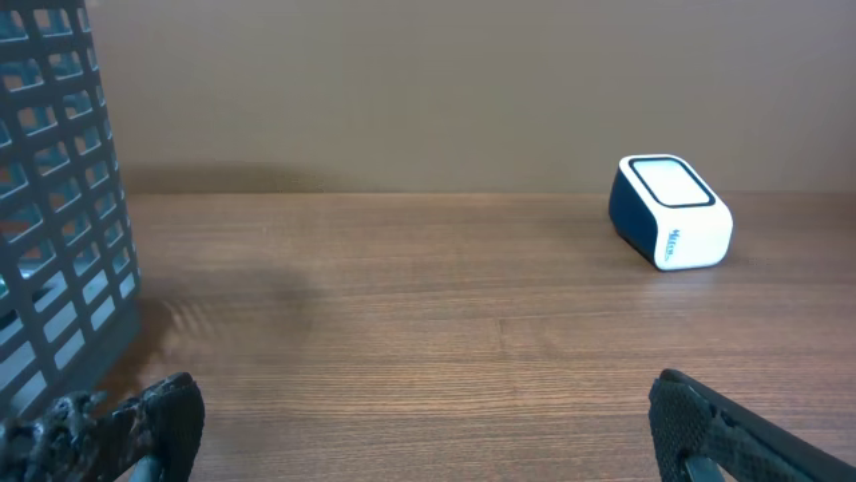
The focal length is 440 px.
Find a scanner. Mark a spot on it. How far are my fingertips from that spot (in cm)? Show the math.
Where the fingertips would meet: pixel (425, 396), depth ≈ 9.5 cm
Scanner: pixel (674, 213), depth ≈ 43.7 cm
Ahead = object depth - fingertip depth = 43.7 - 9.5 = 34.2 cm
Right of the fingertips ≈ 24.9 cm
Down from the fingertips ≈ -6.3 cm
Total distance = sqrt(ahead^2 + right^2 + down^2) = sqrt(34.2^2 + 24.9^2 + (-6.3)^2) = 42.8 cm
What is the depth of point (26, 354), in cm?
23.9
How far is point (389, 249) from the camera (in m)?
0.487
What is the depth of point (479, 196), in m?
0.619
